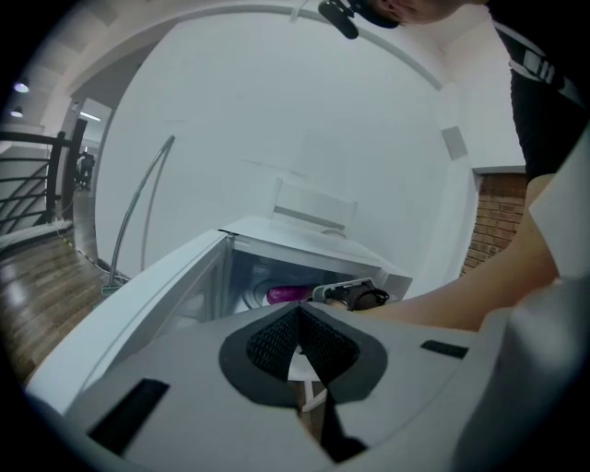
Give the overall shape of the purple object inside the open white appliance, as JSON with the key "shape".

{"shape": "elongated"}

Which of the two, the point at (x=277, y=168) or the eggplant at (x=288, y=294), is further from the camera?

point at (x=277, y=168)

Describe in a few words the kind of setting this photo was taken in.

indoors, in a white-walled room

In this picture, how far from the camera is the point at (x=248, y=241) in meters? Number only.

0.249

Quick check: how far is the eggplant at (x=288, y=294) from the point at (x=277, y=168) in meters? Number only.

0.465

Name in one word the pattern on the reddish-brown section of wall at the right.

brick

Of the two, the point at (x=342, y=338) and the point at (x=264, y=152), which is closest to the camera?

point at (x=342, y=338)

